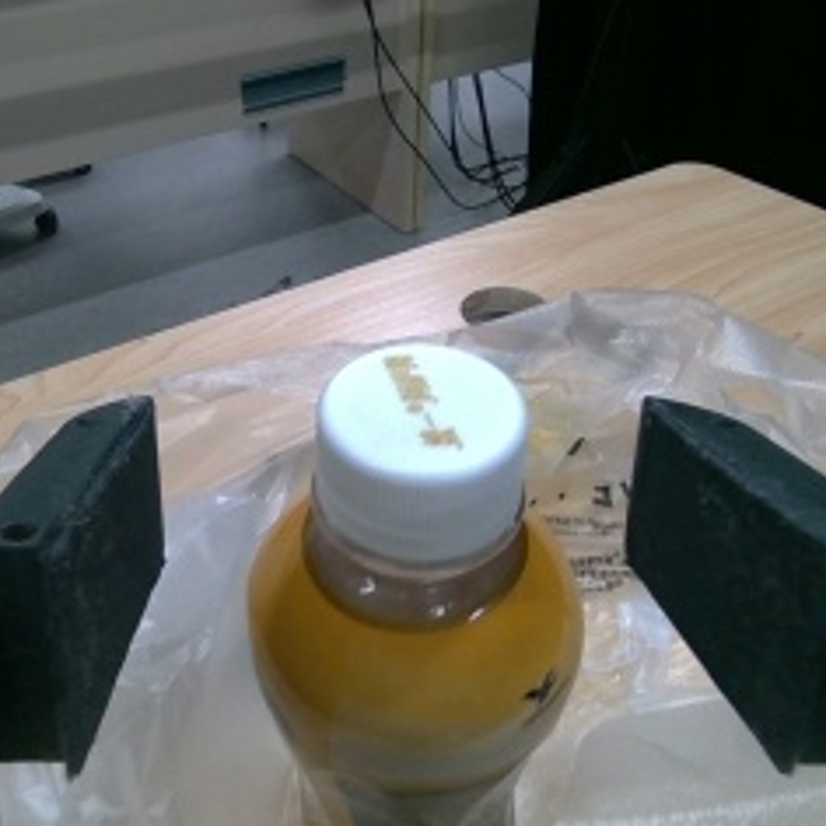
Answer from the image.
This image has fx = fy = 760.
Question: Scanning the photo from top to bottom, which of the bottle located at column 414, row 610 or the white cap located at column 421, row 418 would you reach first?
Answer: the white cap

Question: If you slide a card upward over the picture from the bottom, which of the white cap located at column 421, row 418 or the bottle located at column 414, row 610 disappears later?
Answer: the white cap

